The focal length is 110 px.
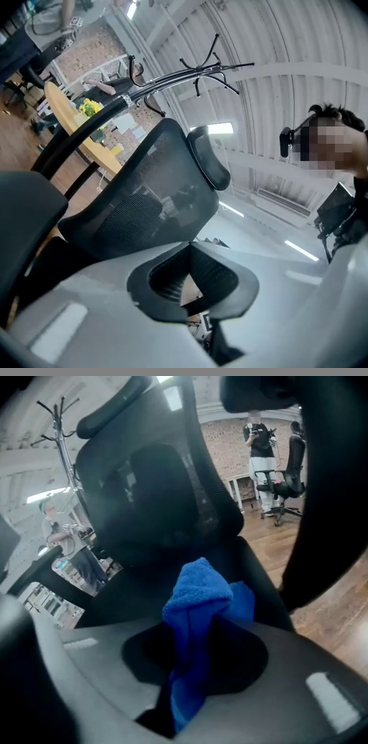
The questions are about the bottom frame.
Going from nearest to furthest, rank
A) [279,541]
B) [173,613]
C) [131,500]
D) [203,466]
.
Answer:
[173,613], [203,466], [131,500], [279,541]

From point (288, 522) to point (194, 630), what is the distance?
5.606ft

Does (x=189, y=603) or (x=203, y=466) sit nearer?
(x=189, y=603)

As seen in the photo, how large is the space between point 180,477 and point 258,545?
1073 millimetres

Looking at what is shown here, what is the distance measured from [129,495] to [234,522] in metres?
0.270

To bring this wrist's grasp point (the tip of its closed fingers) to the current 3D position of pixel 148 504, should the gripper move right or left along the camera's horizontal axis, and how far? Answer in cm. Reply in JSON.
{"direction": "left", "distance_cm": 9.3}

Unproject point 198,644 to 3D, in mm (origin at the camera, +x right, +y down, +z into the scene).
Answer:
(11, 70, 76)

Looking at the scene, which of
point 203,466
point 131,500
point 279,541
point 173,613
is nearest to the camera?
point 173,613

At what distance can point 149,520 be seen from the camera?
10.29 inches

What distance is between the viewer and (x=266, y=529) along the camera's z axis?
1.100 metres

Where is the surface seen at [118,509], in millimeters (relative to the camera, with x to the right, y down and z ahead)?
(-176, -132, 260)

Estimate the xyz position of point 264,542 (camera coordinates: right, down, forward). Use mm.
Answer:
(818, -177, 937)

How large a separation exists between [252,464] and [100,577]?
2.757 meters

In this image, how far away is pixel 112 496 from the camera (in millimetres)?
247

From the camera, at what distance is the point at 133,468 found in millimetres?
206

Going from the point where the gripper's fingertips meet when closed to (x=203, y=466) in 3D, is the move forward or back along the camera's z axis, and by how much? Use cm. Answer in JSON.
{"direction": "forward", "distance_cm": 8.0}

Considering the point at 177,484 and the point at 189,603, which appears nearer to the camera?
the point at 189,603

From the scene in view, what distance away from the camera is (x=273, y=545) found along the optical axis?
852 millimetres

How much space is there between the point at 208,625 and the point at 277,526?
5.171 feet

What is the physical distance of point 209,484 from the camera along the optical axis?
20.6 cm

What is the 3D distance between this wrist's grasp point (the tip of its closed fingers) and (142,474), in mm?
289

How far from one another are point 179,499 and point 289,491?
1.373m

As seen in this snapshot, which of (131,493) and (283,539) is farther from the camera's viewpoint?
(283,539)

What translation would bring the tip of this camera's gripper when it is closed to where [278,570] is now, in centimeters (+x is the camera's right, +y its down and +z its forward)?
(69.6, 3.1, 53.2)

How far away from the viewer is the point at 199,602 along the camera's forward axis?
7.6cm

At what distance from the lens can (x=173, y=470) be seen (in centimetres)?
19.6

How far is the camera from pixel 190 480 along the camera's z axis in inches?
8.05
